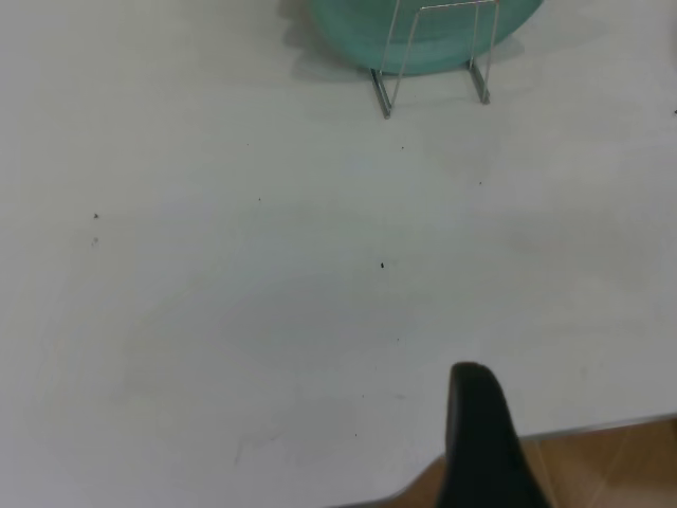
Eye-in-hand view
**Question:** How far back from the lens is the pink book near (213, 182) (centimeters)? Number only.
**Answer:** not in the image

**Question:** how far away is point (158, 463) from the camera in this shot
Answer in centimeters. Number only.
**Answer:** 42.9

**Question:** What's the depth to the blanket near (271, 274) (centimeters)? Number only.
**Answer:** no blanket in this image

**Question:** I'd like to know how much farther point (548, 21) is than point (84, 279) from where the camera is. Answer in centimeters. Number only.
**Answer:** 11.4

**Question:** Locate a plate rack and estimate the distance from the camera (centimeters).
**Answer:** (385, 100), 55.4 cm

